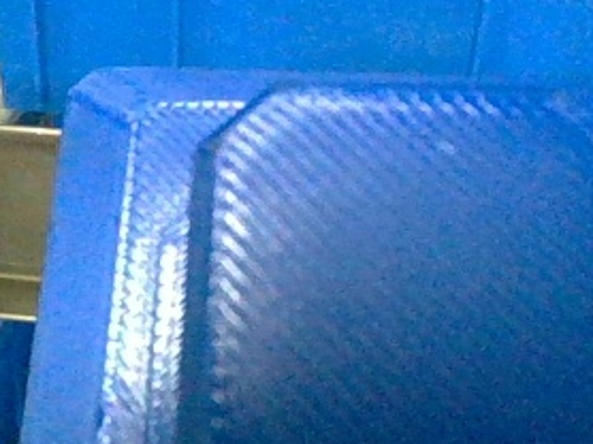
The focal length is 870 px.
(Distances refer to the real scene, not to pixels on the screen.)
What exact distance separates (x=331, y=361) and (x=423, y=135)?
22 millimetres

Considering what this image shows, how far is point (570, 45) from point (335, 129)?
0.330 meters

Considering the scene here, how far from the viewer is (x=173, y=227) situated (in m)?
0.074

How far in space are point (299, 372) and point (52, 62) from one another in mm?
347

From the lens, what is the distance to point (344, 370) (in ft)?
0.229

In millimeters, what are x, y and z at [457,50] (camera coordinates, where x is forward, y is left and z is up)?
(379, -70, 76)

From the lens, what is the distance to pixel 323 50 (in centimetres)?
37.8

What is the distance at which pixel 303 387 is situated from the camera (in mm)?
69

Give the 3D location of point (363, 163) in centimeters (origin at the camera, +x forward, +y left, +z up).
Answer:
(7.5, -0.6, 0.5)

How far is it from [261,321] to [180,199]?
13 mm

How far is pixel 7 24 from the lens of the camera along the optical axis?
0.376 m

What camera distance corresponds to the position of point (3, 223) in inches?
14.00

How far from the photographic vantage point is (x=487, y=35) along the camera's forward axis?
375mm

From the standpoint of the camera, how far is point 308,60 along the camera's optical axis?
38.1 centimetres

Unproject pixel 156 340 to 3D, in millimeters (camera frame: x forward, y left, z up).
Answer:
(71, 12, -10)

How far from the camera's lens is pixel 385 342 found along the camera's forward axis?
0.231ft
